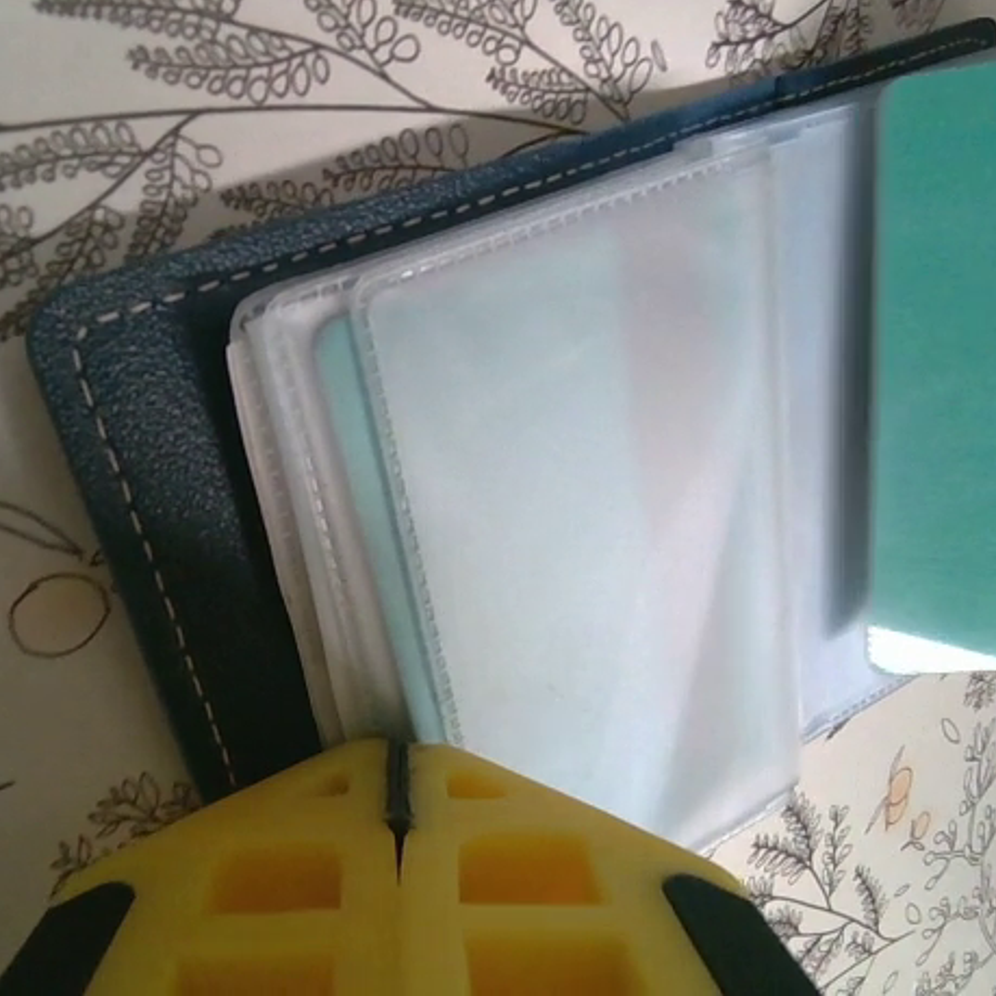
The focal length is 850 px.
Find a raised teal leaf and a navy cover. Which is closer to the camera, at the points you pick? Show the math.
Raised teal leaf: pixel (981, 367), depth ≈ 10.7 cm
Navy cover: pixel (168, 498), depth ≈ 7.5 cm
Compare the depths: 7.5 < 10.7
Closer: navy cover
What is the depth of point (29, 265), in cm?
6.9
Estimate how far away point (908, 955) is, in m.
0.203
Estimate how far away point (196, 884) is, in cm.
6.5
